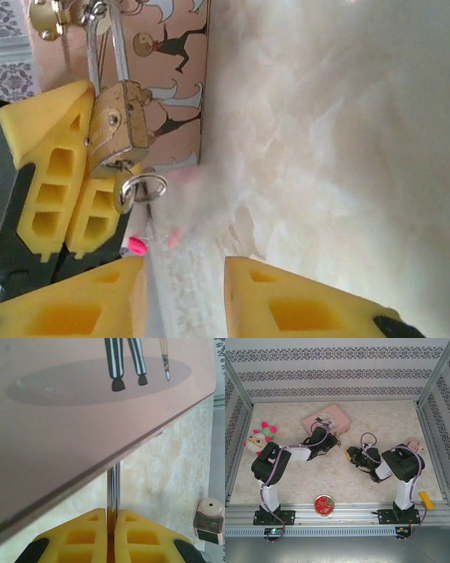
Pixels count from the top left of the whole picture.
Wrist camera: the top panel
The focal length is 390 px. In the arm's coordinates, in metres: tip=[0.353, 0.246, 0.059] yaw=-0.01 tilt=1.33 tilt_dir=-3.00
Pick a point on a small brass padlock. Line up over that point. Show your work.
Small brass padlock: pixel (119, 126)
Going straight down, the gripper lands at: (363, 235)
Gap right in the picture ≈ -0.053 m
Gap up in the picture ≈ 0.009 m
Picture right, in the arm's axes = (cos(yaw), sin(yaw)) = (cos(-0.01), sin(-0.01)) = (1.000, -0.010)
Picture up, in the arm's axes = (-sin(yaw), cos(yaw)) = (0.010, 1.000)
Move = gap right × picture right + gap up × picture up = -0.053 × (1.000, -0.010) + 0.009 × (0.010, 1.000) = (-0.053, 0.010) m
Target = tip + move = (0.353, 0.246) + (-0.053, 0.010) = (0.300, 0.256) m
Length of the move = √((-0.053)² + 0.010²) = 0.054 m
Lined up before the move (within 0.02 m)? 0.054 ≥ 0.02, so no
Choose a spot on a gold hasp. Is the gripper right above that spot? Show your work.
Gold hasp: pixel (59, 11)
Going straight down, the gripper lands at: (363, 235)
Gap right in the picture ≈ -0.110 m
Gap up in the picture ≈ 0.032 m
Picture right, in the arm's axes = (cos(yaw), sin(yaw)) = (cos(-0.01), sin(-0.01)) = (1.000, -0.010)
Picture up, in the arm's axes = (-sin(yaw), cos(yaw)) = (0.010, 1.000)
Move = gap right × picture right + gap up × picture up = -0.110 × (1.000, -0.010) + 0.032 × (0.010, 1.000) = (-0.110, 0.033) m
Target = tip + move = (0.353, 0.246) + (-0.110, 0.033) = (0.243, 0.279) m
Length of the move = √((-0.110)² + 0.033²) = 0.115 m
Lined up (within 0.02 m)? 0.115 ≥ 0.02, so no
